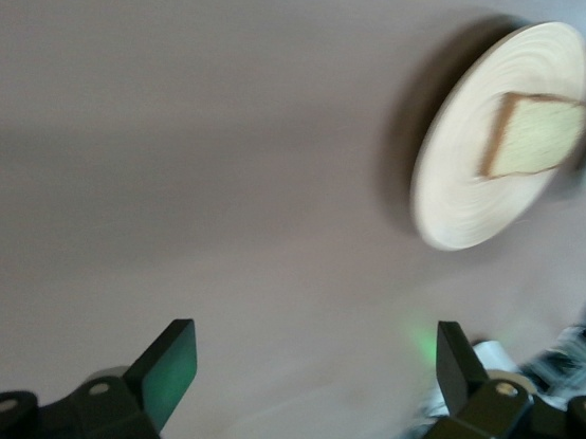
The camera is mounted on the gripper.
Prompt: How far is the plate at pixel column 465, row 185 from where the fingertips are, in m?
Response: 0.411

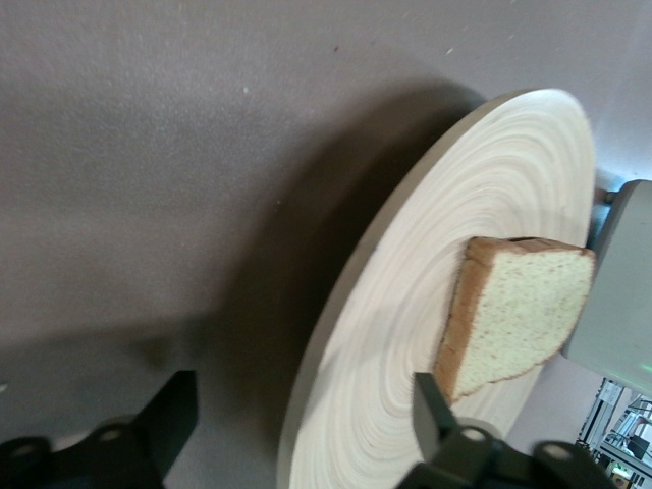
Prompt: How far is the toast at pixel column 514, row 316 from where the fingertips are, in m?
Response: 0.172

